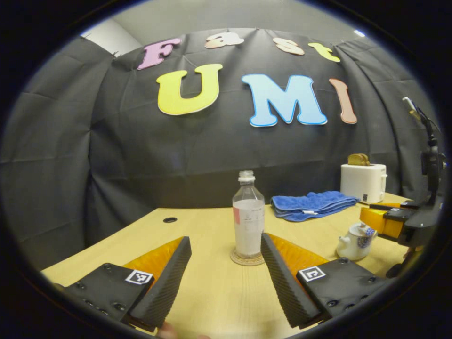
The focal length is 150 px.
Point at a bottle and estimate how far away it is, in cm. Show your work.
Pixel: (248, 199)
Edge pixels: (233, 214), (264, 214)
Size in pixels = 264 − 233 = 31 px
Real size ≈ 5.9 cm
Depth = focal length × real size / size in pixels = 150 × 5.9 / 31 = 28.5 cm
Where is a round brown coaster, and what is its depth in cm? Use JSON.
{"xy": [248, 262], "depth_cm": 26.0}
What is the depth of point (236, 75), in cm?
54.3
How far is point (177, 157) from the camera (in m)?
0.605
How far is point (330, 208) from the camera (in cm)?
41.8
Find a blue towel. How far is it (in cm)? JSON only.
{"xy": [317, 205], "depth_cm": 44.9}
